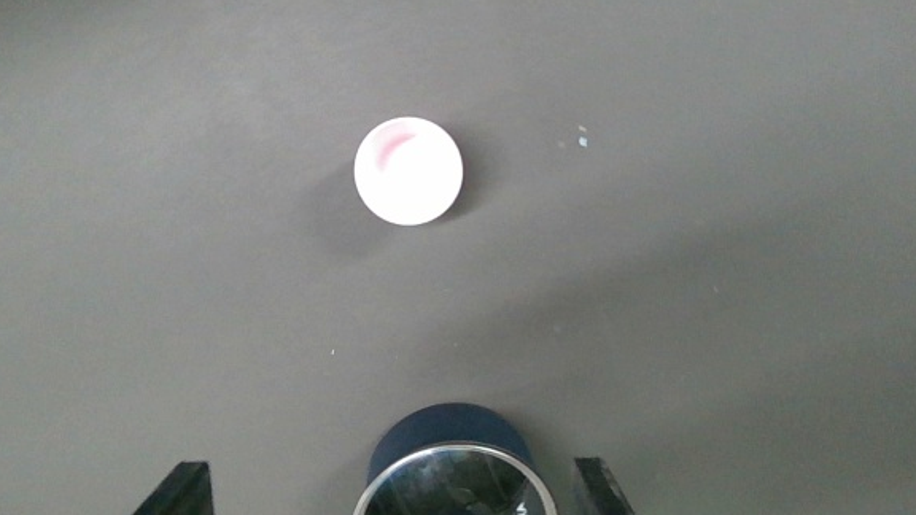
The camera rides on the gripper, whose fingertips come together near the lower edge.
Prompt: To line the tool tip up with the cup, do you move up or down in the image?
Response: up

